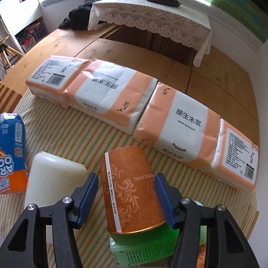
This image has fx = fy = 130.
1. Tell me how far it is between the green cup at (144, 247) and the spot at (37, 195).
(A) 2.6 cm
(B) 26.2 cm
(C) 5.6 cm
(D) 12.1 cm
(D) 12.1 cm
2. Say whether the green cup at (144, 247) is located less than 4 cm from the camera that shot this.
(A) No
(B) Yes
(A) No
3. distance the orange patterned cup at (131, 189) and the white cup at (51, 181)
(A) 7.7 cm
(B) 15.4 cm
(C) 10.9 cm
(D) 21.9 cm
(A) 7.7 cm
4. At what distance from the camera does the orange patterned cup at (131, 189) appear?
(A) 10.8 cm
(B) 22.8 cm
(A) 10.8 cm
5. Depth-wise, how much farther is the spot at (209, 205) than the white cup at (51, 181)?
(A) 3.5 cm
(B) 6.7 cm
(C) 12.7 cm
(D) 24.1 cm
(B) 6.7 cm
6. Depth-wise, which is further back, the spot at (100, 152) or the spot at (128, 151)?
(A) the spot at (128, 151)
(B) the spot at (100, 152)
(B) the spot at (100, 152)
